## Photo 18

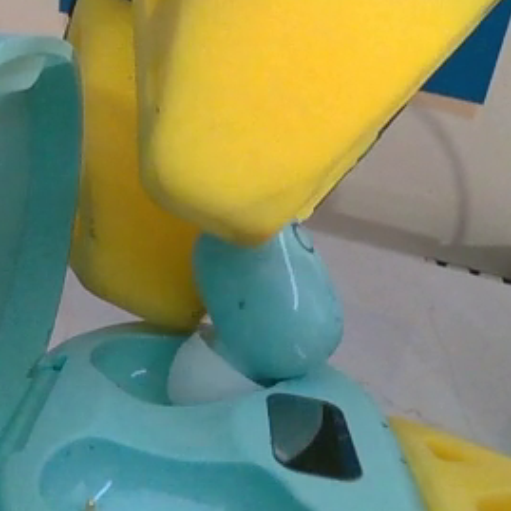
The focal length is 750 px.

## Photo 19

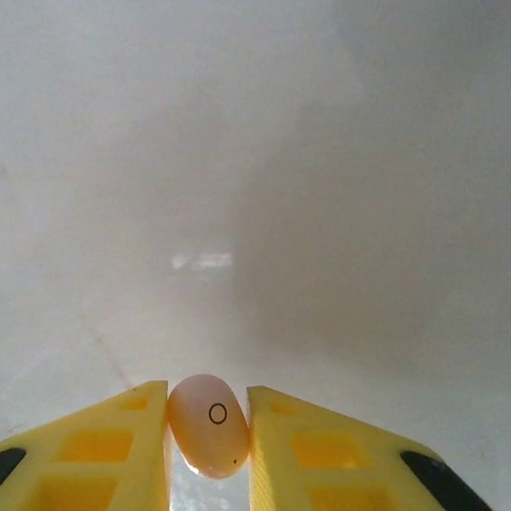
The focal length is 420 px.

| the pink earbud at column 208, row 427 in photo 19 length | 2.0 cm |
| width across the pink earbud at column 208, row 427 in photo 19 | 1.4 cm |
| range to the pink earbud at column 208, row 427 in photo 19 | 8.1 cm |
